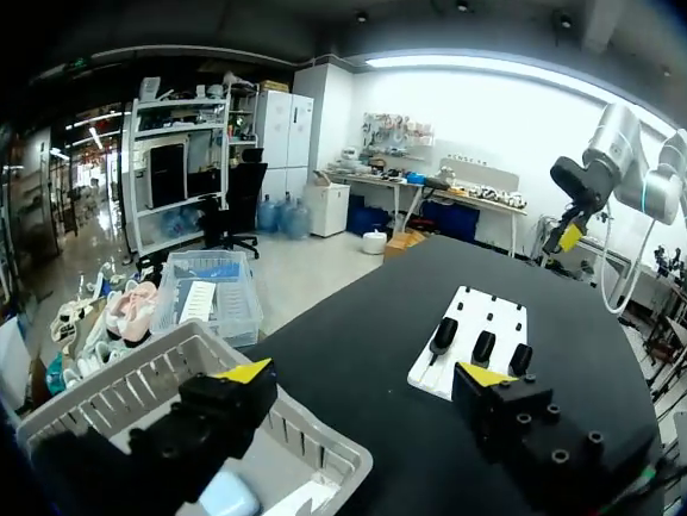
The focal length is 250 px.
Q1. What distance is the surface at (514, 374) from the camera at in mm?
A1. approximately 238 millimetres

Q2. I want to know how far the box located at (308, 434) is from the camera. In mm, please.
A2. approximately 156 millimetres

Q3. camera to the surface at (500, 123) distance pls
In mm, please.
A3. approximately 2334 millimetres

Q4. How far from the camera would you say the surface at (582, 284) is in mm?
A4. approximately 560 millimetres

